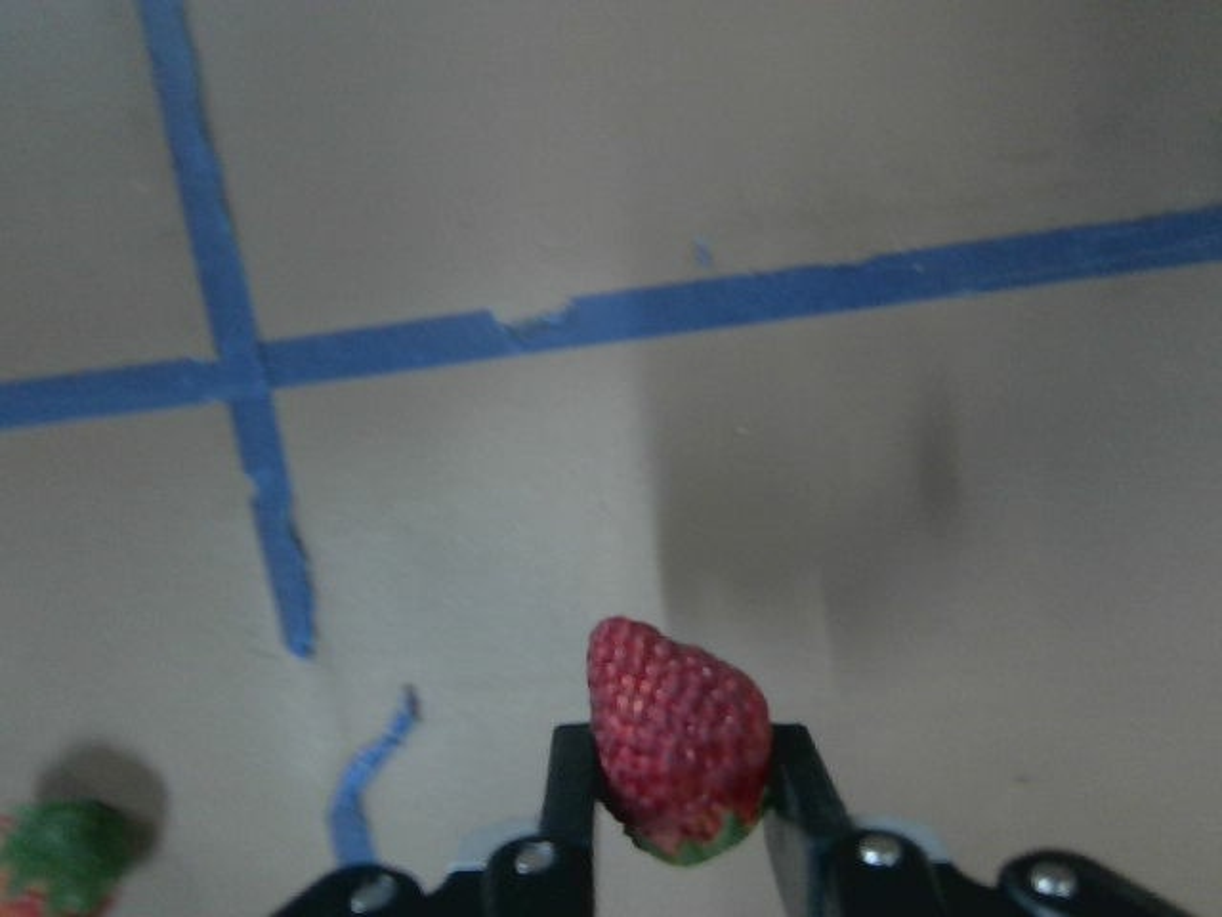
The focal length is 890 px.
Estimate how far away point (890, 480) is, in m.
0.18
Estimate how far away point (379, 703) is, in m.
0.20
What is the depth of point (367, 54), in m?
0.17
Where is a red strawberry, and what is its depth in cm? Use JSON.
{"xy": [680, 725], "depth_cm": 13.6}
